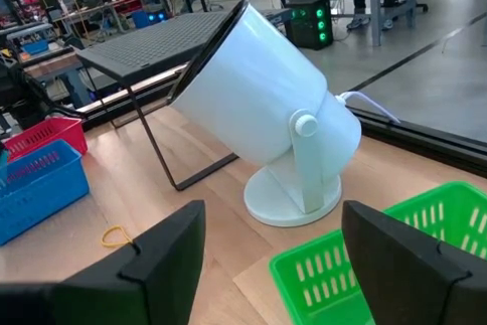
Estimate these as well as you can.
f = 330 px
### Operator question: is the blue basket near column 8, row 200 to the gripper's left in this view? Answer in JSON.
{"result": true}

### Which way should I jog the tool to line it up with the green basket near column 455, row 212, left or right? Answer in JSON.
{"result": "right"}

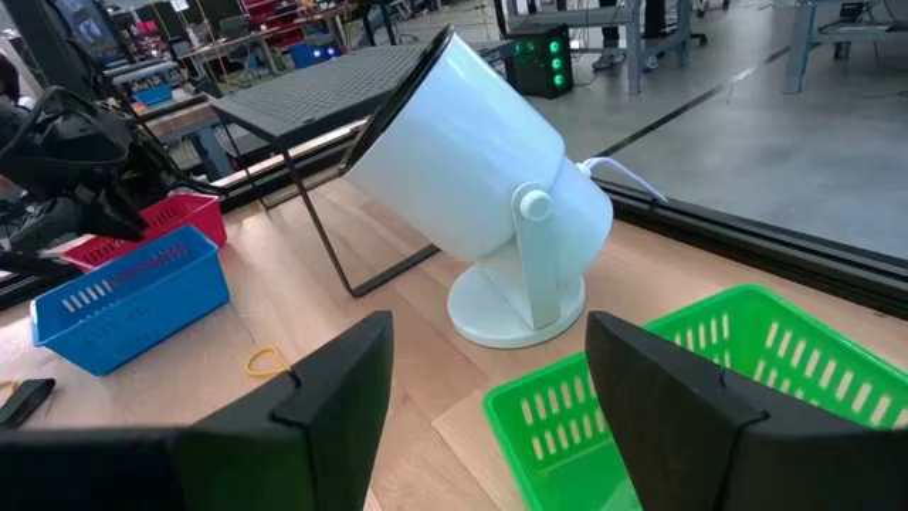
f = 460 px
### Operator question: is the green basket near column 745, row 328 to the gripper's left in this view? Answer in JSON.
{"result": false}

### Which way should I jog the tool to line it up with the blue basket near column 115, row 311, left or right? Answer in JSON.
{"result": "left"}

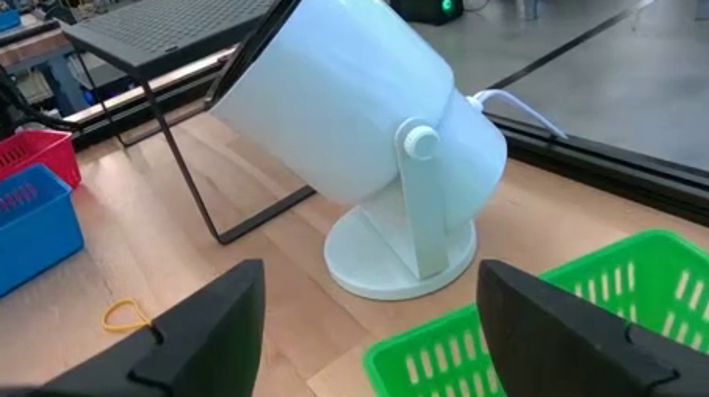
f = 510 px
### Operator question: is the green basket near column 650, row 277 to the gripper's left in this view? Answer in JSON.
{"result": false}

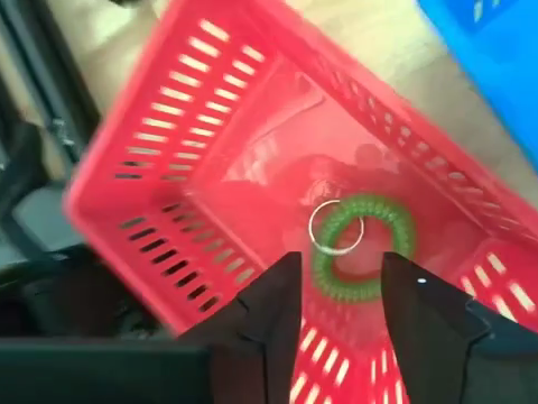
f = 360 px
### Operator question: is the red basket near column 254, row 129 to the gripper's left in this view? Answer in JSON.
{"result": true}

